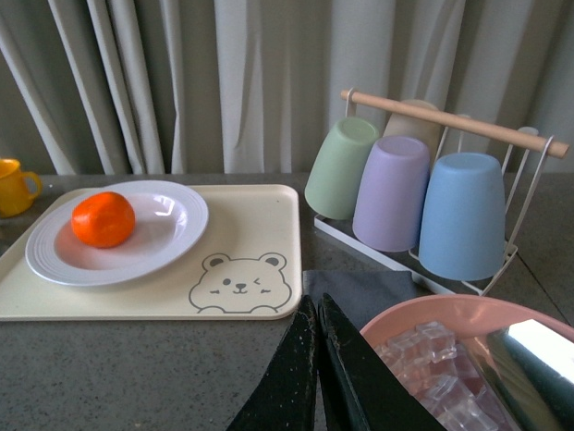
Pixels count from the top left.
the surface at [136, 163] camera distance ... 65.1 centimeters
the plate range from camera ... 41.6 centimeters
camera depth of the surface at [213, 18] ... 53.0 centimeters
